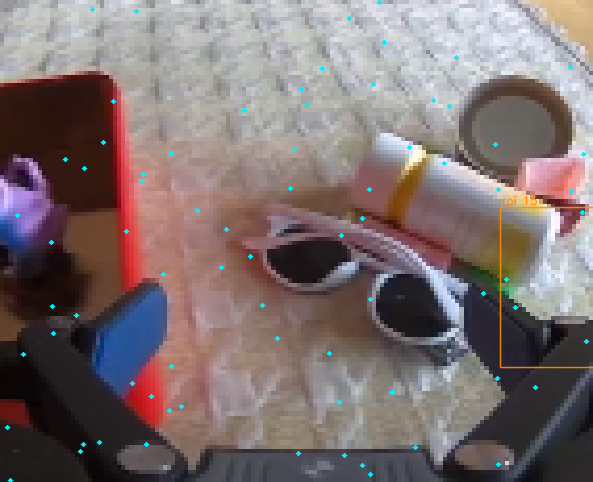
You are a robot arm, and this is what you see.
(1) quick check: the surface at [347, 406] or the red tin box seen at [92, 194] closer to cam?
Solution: the surface at [347, 406]
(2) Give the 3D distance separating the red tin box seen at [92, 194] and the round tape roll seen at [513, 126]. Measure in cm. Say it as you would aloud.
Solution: twenty-five centimetres
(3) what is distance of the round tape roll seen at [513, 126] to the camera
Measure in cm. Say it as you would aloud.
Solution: thirty-three centimetres
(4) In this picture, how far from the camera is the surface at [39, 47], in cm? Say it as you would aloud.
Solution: forty-one centimetres
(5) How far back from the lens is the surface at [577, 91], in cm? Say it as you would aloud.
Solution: forty-two centimetres
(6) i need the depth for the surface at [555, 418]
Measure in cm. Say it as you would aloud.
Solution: seven centimetres
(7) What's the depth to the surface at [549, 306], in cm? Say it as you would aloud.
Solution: twenty-eight centimetres
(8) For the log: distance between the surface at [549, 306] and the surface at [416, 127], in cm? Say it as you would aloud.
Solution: fifteen centimetres
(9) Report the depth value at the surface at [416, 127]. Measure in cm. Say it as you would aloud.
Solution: thirty-seven centimetres
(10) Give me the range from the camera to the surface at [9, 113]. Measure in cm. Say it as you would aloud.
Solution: twenty-nine centimetres
